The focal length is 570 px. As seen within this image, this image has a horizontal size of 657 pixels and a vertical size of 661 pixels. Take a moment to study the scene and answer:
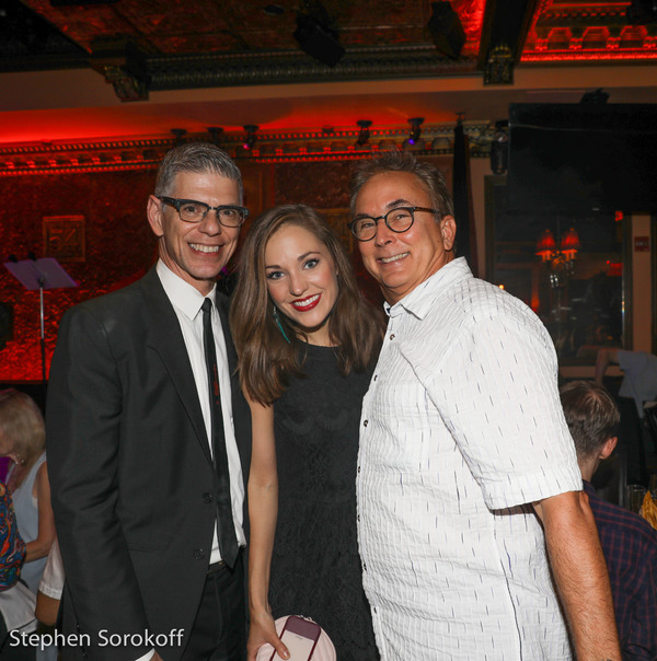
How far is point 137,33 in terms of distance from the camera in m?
5.30

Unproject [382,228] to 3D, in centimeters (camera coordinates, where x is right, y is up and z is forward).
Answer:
(15, 29, 161)

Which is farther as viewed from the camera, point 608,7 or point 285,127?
point 285,127

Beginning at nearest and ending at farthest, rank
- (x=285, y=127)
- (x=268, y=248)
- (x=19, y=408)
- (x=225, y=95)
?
1. (x=268, y=248)
2. (x=19, y=408)
3. (x=225, y=95)
4. (x=285, y=127)

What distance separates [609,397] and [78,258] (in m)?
7.50

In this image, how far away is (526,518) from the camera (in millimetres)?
1255

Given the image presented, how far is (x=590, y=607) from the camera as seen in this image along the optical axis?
1007 mm

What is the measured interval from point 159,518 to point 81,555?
0.20 m

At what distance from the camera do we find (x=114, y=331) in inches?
58.4

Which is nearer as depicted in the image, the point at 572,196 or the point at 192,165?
the point at 192,165

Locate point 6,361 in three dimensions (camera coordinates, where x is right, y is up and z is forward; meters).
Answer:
(-4.52, -0.44, 8.00)

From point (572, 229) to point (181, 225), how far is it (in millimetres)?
6778

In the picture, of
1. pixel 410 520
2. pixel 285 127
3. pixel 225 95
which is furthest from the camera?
pixel 285 127

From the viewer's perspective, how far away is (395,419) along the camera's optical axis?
4.40 ft

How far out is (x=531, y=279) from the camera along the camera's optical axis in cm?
735

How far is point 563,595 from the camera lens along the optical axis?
1037 mm

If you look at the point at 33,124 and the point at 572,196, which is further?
the point at 33,124

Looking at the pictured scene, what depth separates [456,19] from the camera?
179 inches

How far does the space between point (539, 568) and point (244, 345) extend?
1.13 metres

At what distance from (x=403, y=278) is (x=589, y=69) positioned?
5125mm

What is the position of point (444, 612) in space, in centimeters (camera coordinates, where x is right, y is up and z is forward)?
(26, -63, 127)

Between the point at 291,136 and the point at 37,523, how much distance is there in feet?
19.6

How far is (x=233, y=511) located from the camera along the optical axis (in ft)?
5.86
